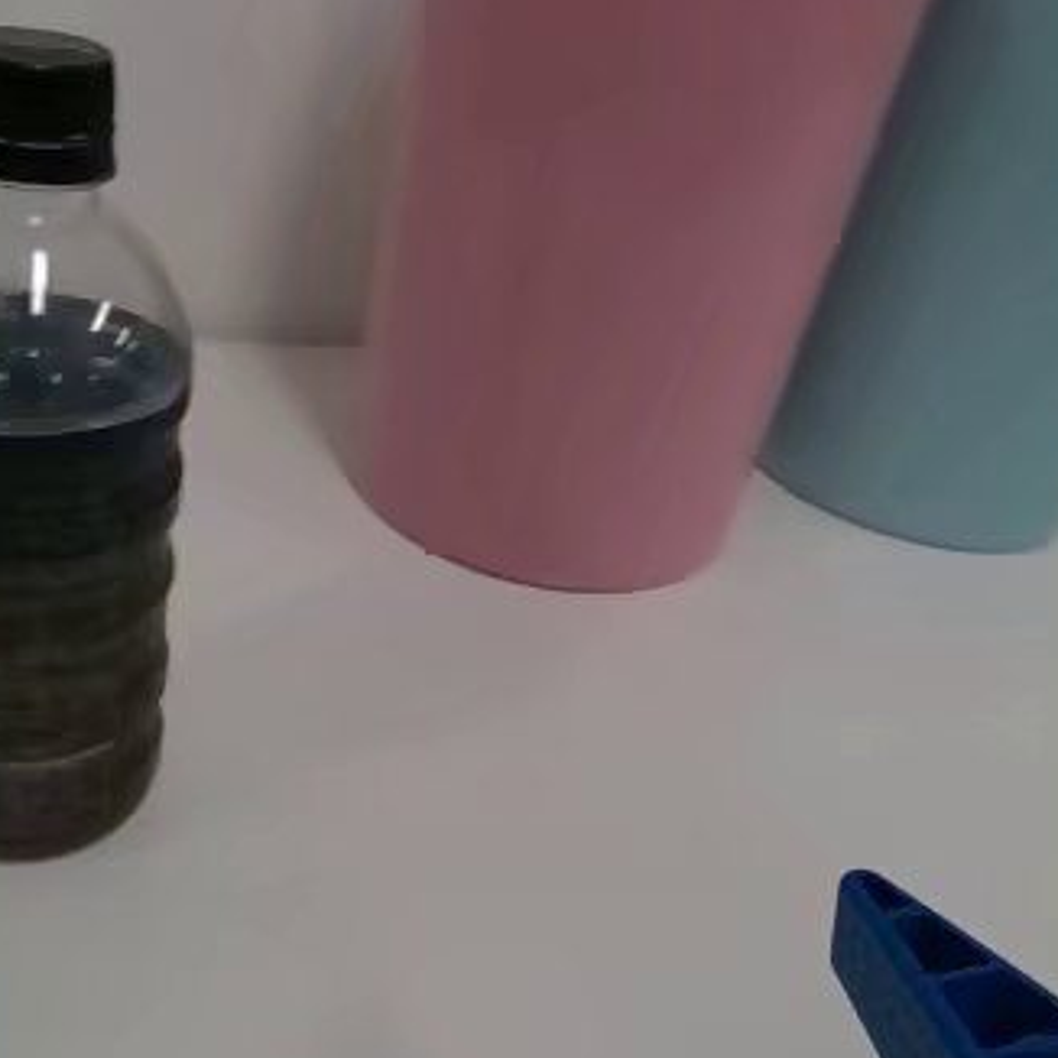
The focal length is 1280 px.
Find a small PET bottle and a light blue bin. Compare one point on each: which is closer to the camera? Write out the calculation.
Small PET bottle: at (27, 462), depth ≈ 24.4 cm
Light blue bin: at (994, 232), depth ≈ 43.3 cm
Comparison: 24.4 < 43.3
Answer: small PET bottle
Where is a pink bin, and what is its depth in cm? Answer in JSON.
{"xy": [631, 199], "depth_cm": 36.2}
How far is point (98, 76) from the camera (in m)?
0.231
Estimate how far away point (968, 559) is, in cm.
50.0
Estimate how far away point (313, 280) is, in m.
0.559
